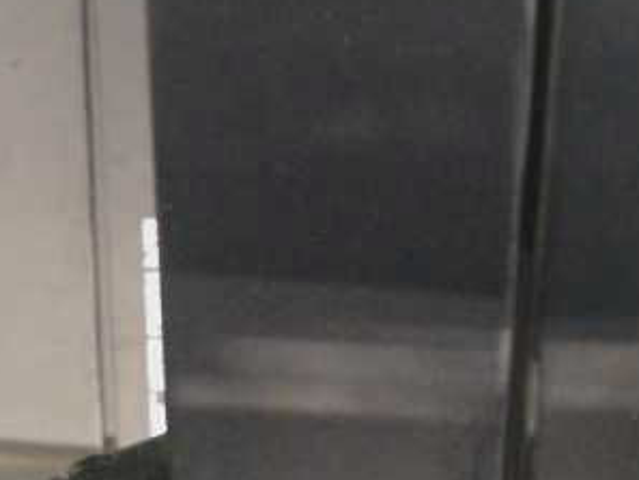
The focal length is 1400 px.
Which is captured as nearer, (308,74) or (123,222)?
(308,74)

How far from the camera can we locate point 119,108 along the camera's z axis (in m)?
0.315

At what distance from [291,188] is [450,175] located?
0.040 feet

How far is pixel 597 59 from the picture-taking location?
105mm

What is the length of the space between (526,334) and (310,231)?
0.065ft

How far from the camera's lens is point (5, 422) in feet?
1.116

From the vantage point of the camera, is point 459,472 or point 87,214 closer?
point 459,472

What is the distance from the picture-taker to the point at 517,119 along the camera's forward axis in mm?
106

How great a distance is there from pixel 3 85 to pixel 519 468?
0.727 feet

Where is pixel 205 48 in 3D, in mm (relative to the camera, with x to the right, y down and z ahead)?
(-8, -14, 105)

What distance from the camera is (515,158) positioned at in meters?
0.108

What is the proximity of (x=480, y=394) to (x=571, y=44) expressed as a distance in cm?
3.0

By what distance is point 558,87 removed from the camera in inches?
4.16

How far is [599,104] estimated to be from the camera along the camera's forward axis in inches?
4.17

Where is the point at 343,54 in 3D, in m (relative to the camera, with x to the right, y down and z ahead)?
(0.002, -0.014, 0.105)

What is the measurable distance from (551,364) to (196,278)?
0.030 metres

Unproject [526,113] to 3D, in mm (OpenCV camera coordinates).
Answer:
(16, -10, 107)

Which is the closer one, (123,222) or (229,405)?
(229,405)

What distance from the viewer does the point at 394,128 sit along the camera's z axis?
0.351ft

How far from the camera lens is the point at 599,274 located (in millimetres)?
111
